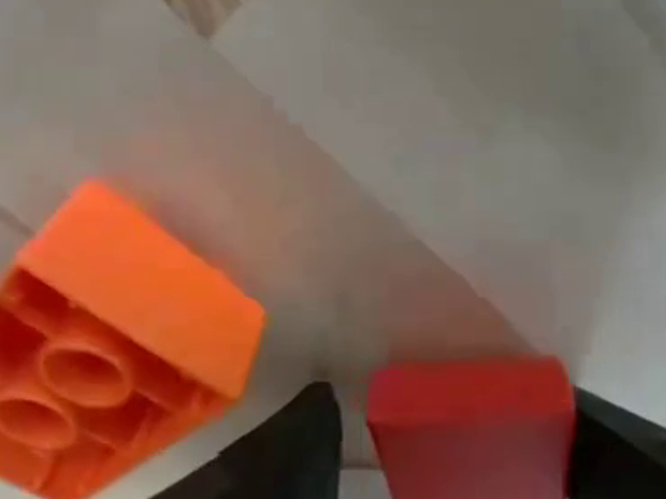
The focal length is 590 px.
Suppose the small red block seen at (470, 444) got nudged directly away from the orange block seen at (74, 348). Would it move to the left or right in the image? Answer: right
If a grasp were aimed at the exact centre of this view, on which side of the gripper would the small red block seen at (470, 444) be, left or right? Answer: right
